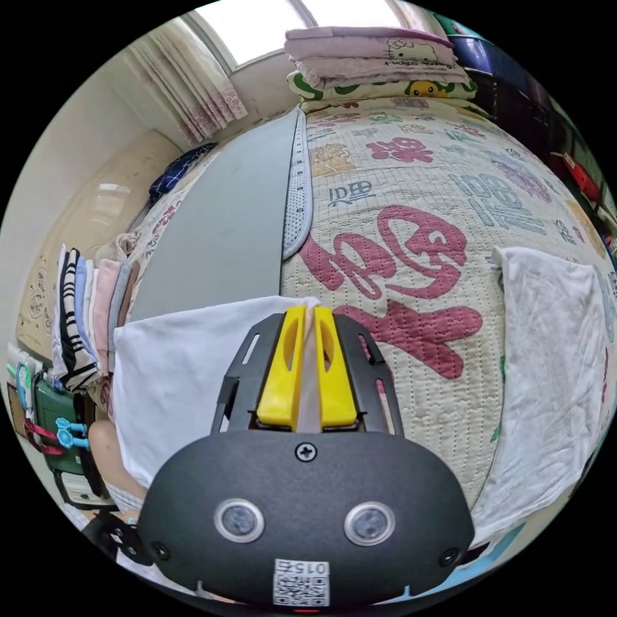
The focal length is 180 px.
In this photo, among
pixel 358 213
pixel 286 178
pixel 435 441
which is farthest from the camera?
pixel 286 178

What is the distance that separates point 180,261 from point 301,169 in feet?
1.275

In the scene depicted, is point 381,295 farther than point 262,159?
No

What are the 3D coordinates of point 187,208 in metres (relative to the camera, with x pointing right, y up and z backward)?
(-0.483, 0.417, -0.550)

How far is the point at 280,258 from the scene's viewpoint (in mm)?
269

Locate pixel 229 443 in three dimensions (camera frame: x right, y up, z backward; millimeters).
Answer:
(-25, -41, -45)

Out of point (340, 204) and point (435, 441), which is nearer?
point (435, 441)

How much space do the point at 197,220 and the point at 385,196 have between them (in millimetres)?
508

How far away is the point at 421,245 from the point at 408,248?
22 mm

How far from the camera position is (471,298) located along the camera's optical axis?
0.176 m

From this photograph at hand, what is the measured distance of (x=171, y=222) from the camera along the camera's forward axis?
566 mm

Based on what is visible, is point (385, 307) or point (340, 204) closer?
point (385, 307)

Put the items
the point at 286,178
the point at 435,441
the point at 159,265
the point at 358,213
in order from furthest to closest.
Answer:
1. the point at 159,265
2. the point at 286,178
3. the point at 358,213
4. the point at 435,441

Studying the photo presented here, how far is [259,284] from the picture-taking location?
0.265 m

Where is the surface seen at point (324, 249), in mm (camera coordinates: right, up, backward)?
(25, 101, -272)

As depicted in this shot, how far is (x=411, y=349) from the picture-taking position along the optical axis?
0.195 meters

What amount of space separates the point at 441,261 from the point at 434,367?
14.1 centimetres

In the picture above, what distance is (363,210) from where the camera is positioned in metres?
0.278

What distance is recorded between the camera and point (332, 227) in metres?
0.284

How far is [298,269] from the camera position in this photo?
10.74 inches

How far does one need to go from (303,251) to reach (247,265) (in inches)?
3.82

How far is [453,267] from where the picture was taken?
0.197 meters

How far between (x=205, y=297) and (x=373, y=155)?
50.7 cm
